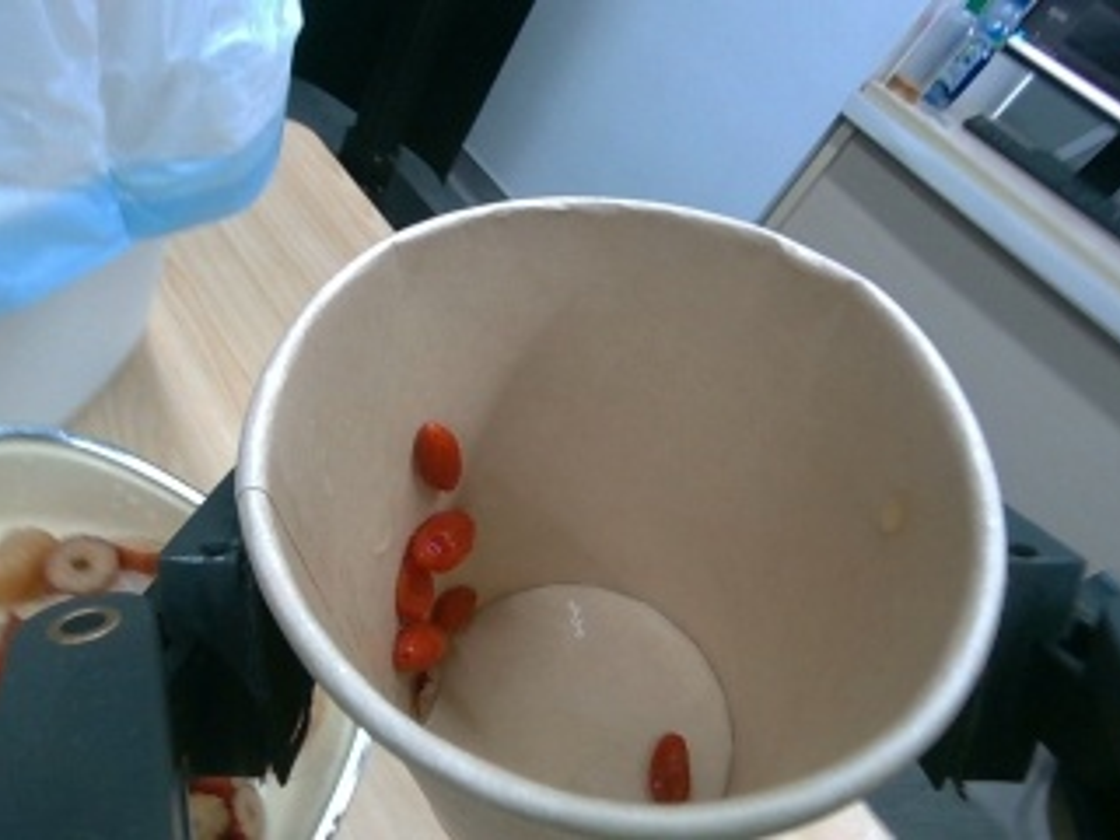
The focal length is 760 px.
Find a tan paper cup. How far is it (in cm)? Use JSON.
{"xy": [736, 568], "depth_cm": 13.2}
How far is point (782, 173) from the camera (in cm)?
139.5
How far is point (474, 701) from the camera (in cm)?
14.4
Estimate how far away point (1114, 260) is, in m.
1.16
